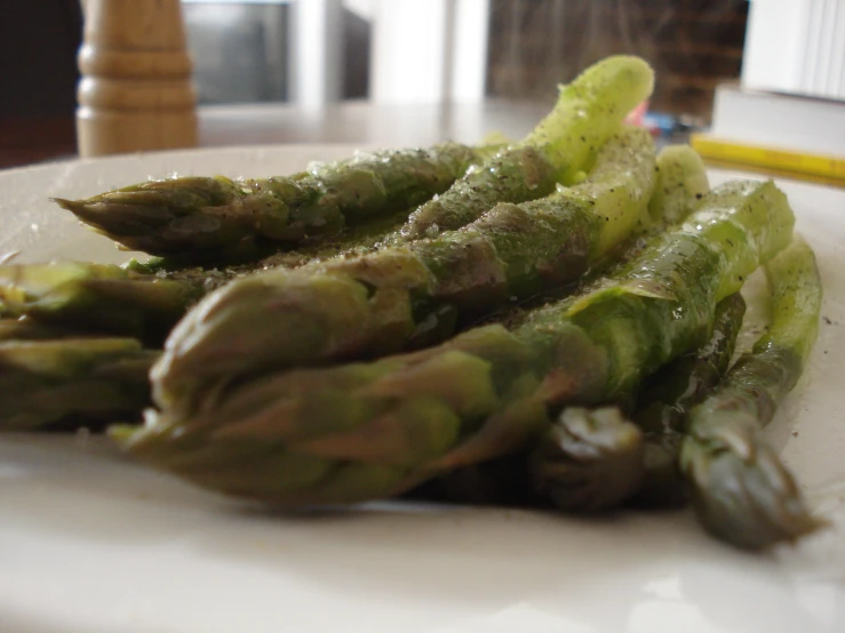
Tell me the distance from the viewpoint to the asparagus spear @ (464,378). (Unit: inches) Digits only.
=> 7
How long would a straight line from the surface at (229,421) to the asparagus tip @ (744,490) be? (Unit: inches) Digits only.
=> 3
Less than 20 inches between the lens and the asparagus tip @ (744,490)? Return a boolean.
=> true
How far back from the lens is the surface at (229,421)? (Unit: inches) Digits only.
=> 7
